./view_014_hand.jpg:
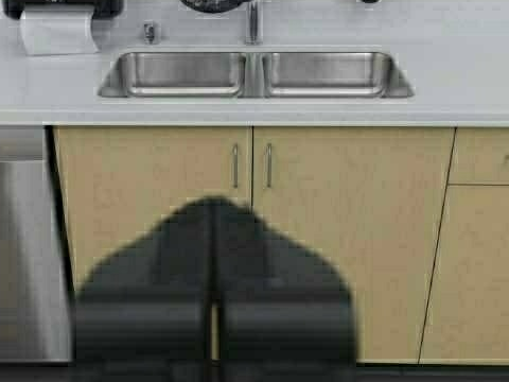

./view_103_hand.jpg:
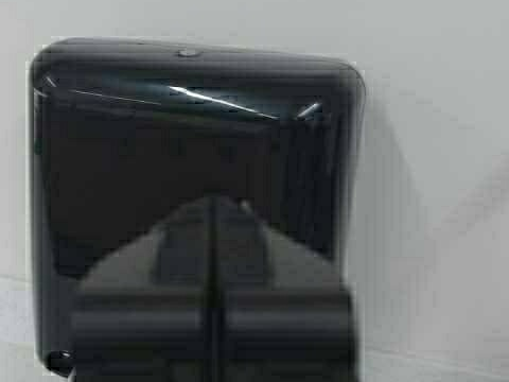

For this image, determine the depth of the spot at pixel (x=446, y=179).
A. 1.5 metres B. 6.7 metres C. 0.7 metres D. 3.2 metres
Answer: C
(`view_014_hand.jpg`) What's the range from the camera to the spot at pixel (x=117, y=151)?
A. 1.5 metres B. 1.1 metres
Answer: A
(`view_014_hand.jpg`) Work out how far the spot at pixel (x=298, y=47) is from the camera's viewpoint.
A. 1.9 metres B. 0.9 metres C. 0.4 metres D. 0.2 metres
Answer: A
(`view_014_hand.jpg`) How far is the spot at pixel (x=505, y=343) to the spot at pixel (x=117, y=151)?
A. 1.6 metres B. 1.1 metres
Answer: B
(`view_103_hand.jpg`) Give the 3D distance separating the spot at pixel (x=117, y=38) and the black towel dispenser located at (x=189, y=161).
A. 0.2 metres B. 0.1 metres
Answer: A
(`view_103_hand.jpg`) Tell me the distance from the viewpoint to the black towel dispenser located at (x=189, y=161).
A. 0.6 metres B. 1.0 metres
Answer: A
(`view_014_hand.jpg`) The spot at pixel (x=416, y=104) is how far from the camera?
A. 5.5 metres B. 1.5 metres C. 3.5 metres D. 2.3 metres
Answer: B
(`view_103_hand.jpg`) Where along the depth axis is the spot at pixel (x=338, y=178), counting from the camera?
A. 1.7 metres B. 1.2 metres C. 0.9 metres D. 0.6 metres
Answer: D
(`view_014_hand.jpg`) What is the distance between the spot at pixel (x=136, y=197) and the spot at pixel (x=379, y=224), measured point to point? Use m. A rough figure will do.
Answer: 0.6 metres
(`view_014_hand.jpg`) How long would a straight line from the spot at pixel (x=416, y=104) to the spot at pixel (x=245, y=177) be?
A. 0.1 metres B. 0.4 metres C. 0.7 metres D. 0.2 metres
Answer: B
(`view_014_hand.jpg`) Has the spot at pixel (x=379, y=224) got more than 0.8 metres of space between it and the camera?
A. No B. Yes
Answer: B
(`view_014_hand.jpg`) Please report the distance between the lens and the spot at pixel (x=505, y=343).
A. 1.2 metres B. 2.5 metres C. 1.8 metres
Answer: C
